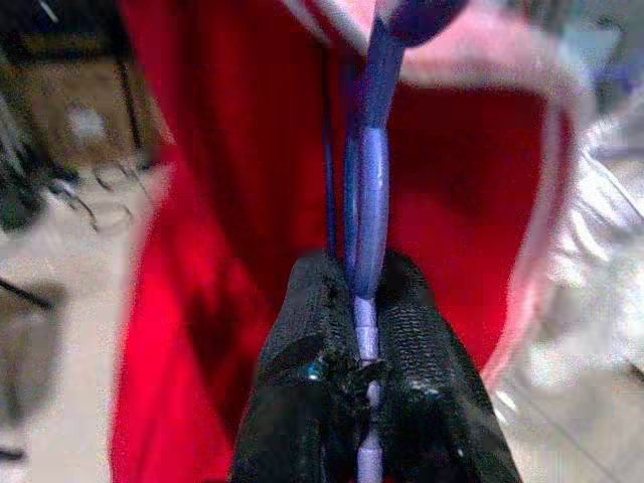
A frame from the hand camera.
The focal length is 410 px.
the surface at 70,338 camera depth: 96 centimetres
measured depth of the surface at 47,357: 92 centimetres
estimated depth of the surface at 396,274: 8 centimetres
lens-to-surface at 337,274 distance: 8 centimetres
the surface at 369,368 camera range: 6 centimetres
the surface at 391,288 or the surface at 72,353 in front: the surface at 391,288
